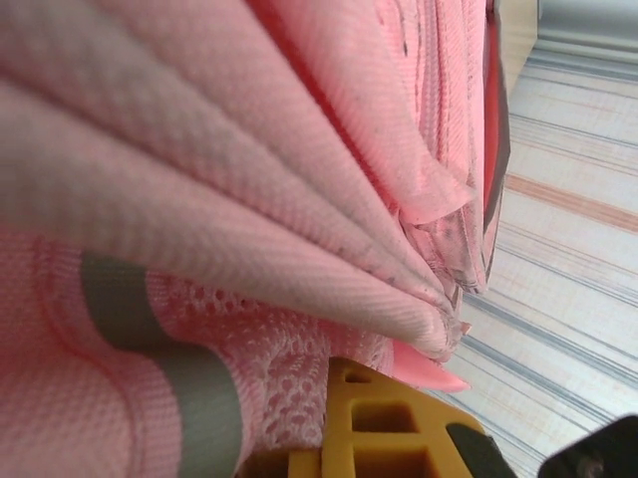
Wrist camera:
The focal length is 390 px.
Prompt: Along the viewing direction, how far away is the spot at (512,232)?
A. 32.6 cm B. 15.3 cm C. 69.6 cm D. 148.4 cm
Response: C.

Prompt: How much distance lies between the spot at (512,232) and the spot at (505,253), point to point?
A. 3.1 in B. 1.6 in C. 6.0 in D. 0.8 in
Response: B.

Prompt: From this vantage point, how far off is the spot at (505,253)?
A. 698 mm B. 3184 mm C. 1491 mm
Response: A.

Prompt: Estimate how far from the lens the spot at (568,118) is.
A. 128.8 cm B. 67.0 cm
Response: B.

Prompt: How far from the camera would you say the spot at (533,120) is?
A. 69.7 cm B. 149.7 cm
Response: A.

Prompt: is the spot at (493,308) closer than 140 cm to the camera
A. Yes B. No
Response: A.

